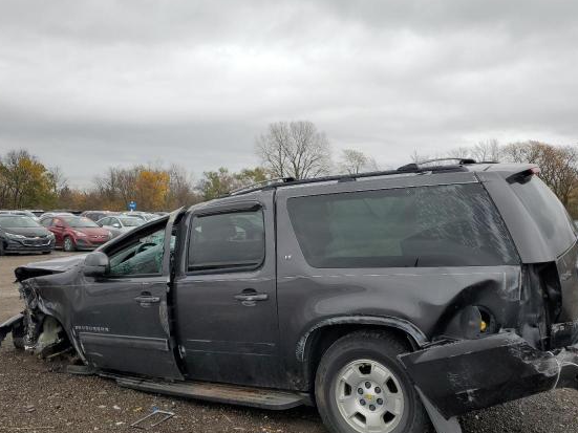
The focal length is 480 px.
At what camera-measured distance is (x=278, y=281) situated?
3.48 meters

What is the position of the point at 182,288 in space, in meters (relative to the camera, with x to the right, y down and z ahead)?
(-0.88, 0.60, 3.98)

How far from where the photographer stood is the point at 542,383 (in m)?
2.61

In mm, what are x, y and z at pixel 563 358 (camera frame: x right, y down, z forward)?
(1565, 807, 2682)

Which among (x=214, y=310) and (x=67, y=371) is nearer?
(x=214, y=310)

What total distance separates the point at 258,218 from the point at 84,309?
6.88 feet

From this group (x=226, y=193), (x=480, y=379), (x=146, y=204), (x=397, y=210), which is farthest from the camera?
(x=146, y=204)

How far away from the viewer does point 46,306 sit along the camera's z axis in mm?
5044

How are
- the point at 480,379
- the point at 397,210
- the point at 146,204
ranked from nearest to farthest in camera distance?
the point at 480,379 → the point at 397,210 → the point at 146,204

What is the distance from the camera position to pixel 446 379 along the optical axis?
8.97 ft

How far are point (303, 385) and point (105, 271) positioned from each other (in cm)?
213

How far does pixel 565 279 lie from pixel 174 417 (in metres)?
3.03

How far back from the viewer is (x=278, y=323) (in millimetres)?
3466

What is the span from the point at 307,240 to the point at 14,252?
18.5 meters

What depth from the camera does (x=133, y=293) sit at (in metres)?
4.23

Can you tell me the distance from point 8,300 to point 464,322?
873cm

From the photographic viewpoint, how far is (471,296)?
2.82 metres

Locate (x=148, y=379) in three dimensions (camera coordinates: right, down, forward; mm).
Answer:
(-1268, 1470, 4373)

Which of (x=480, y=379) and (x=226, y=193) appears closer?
(x=480, y=379)

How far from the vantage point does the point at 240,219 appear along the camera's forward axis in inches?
154

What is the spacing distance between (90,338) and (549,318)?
391cm

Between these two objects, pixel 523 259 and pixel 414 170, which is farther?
pixel 414 170

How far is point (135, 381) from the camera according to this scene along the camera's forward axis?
172 inches
